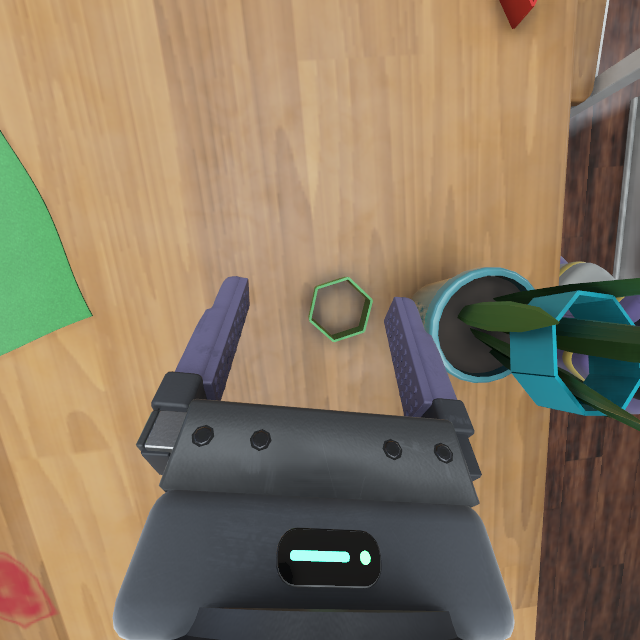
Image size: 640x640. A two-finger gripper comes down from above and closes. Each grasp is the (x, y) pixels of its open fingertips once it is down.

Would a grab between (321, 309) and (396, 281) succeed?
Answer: No

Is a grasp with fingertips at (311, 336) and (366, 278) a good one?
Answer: Yes

